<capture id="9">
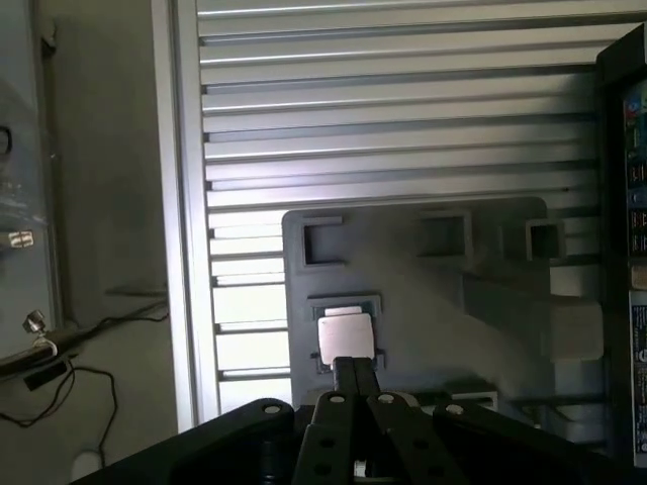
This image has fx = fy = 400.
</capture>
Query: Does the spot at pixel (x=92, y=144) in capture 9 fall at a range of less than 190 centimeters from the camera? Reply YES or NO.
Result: YES.
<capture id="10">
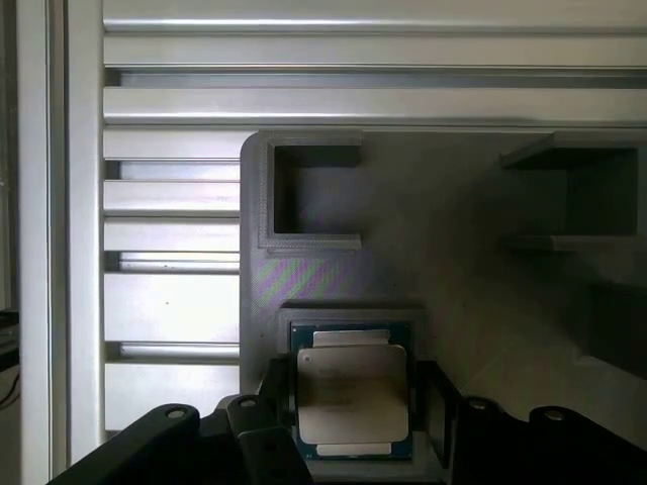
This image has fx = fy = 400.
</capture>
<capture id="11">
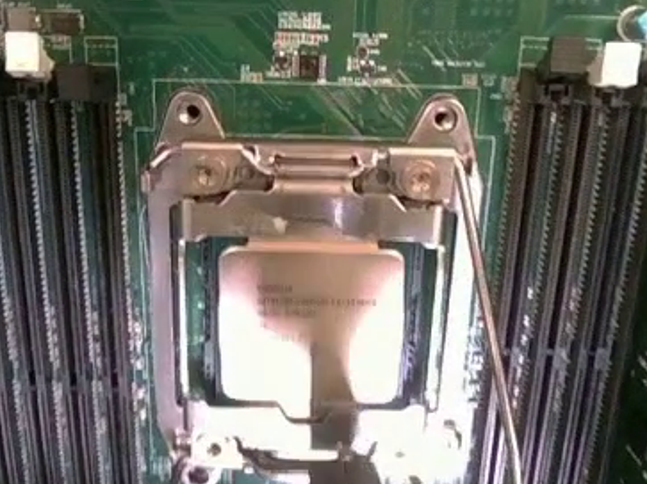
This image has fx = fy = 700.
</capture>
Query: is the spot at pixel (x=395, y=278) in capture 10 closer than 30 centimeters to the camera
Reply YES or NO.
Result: YES.
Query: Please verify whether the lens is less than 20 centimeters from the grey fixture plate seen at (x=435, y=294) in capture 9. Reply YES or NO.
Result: NO.
